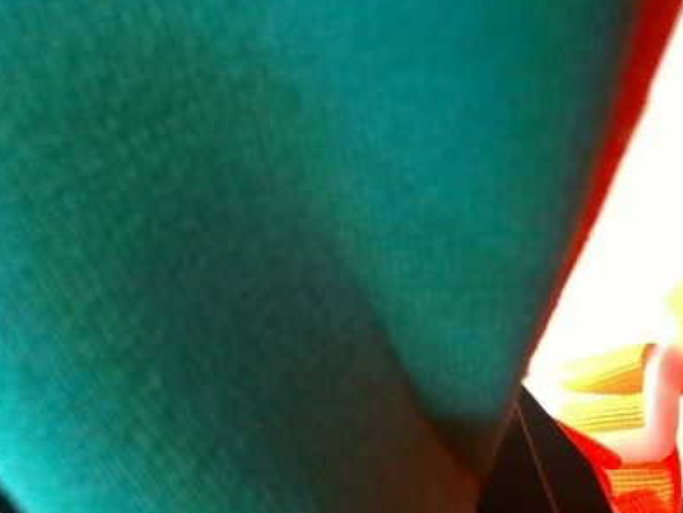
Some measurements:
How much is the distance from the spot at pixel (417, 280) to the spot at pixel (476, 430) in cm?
1.6 centimeters
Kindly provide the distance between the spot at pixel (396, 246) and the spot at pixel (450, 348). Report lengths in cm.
1.0 centimeters
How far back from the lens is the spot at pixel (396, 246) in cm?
6.0 centimeters
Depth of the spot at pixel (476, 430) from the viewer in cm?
6.4 centimeters
